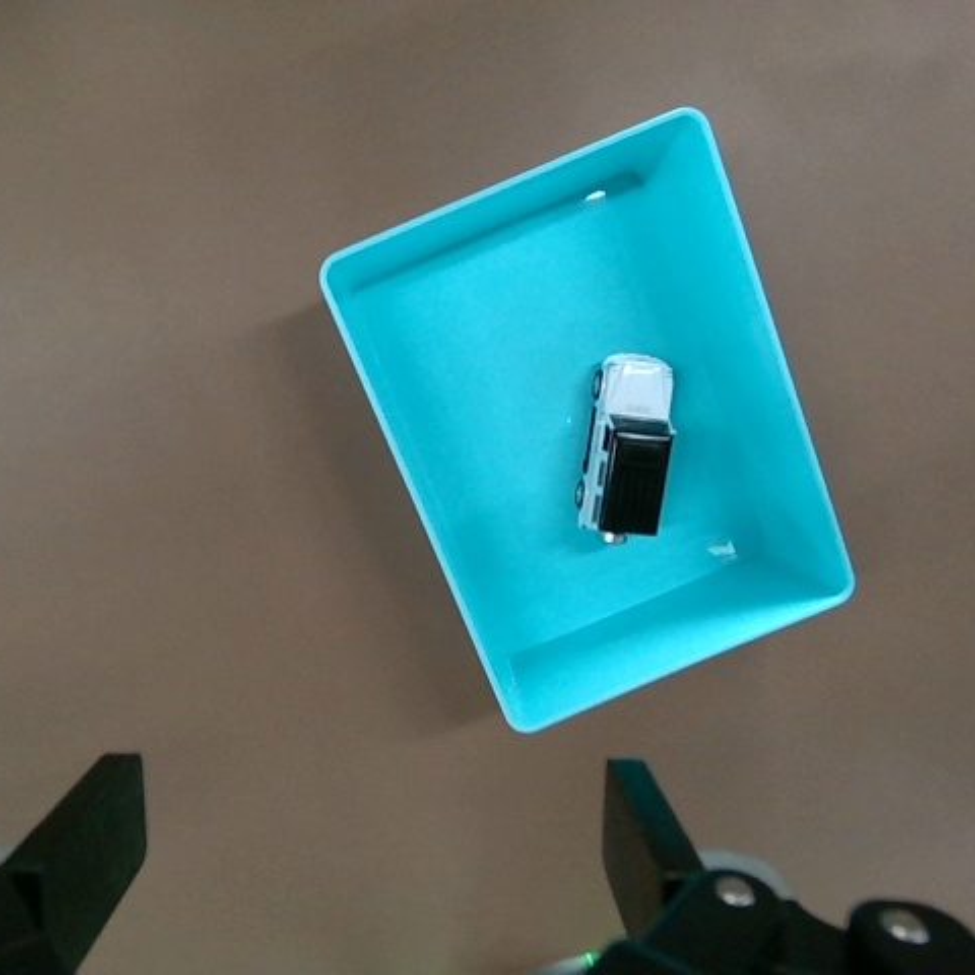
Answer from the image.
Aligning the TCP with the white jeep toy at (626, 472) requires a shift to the right.
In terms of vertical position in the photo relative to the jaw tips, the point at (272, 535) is further up.
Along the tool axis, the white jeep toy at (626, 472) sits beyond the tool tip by 0.374 m.
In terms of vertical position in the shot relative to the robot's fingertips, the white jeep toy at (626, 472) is further up.
